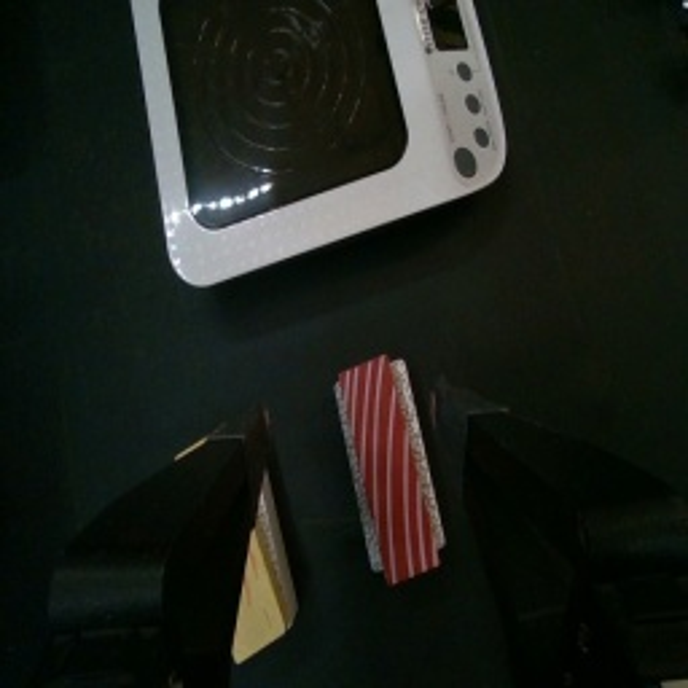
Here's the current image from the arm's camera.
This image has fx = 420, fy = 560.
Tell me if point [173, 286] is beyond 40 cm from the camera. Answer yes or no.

no

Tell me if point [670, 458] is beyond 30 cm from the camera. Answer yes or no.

no

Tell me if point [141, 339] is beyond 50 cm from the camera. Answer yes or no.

no

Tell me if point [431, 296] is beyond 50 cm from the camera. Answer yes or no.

no

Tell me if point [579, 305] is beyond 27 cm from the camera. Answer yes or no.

no

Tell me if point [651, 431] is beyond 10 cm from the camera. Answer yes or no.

yes

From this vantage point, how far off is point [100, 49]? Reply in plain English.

That's 23.6 cm.

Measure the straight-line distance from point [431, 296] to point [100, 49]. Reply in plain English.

roughly 21.3 cm

